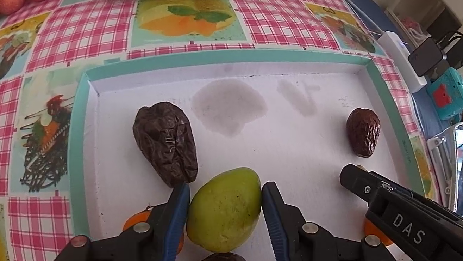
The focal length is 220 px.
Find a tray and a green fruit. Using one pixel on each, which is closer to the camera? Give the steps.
Tray: at (285, 106), depth ≈ 18.2 cm
Green fruit: at (224, 211), depth ≈ 10.2 cm
Depths: 10.2 < 18.2
Closer: green fruit
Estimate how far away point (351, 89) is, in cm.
21.0
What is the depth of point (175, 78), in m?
0.17
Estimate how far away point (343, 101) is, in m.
0.20
